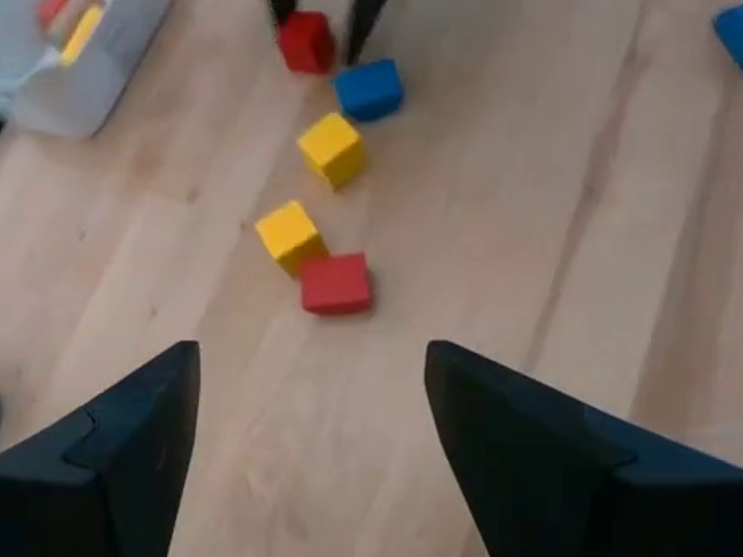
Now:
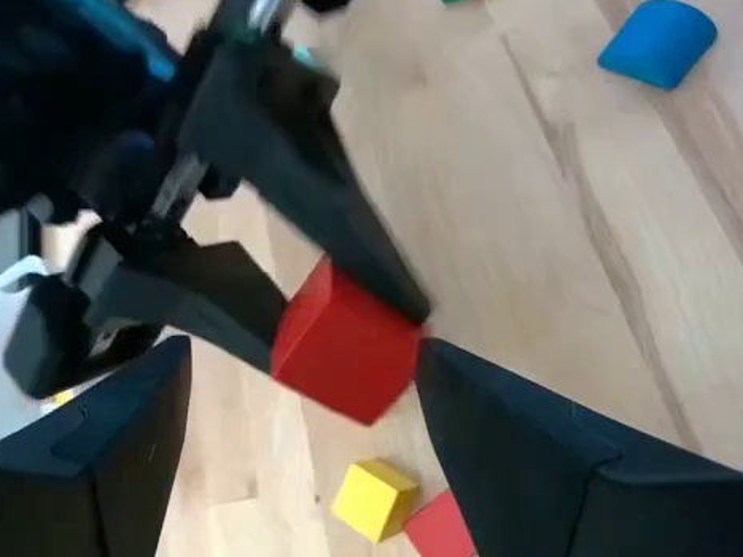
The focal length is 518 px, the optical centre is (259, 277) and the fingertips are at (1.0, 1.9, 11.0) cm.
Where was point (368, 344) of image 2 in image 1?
out of view
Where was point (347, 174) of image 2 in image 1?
out of view
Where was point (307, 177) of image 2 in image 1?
out of view
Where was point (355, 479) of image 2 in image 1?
[290, 212]
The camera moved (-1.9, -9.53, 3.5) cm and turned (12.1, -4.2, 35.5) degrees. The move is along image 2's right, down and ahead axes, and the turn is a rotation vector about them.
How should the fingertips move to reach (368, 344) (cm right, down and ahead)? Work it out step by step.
Same point in image 1: out of view, so can't triangulate
Depth by eye ≈ 12.3 cm
Right of the camera = (x - centre x) × depth / focal length = (368 - 259) × 12.3 / 518 = 2.6 cm
Down from the camera = (y - centre y) × depth / focal length = (344 - 277) × 12.3 / 518 = 1.6 cm
From the fingertips = (right, down, depth) - fingertips = (2.6, 1.6, 12.3) - (1.0, 1.9, 11.0) = (1.6, -0.3, 1.3) cm
Between the fingers? maybe
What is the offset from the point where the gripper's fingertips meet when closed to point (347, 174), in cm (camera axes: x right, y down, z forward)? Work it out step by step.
Same point in image 1: out of view, so can't triangulate
Depth by eye ≈ 14.5 cm
Right of the camera = (x - centre x) × depth / focal length = (347 - 259) × 14.5 / 518 = 2.5 cm
Down from the camera = (y - centre y) × depth / focal length = (174 - 277) × 14.5 / 518 = -2.9 cm
From the fingertips = (right, down, depth) - fingertips = (2.5, -2.9, 14.5) - (1.0, 1.9, 11.0) = (1.5, -4.8, 3.5) cm
Between the fingers? no
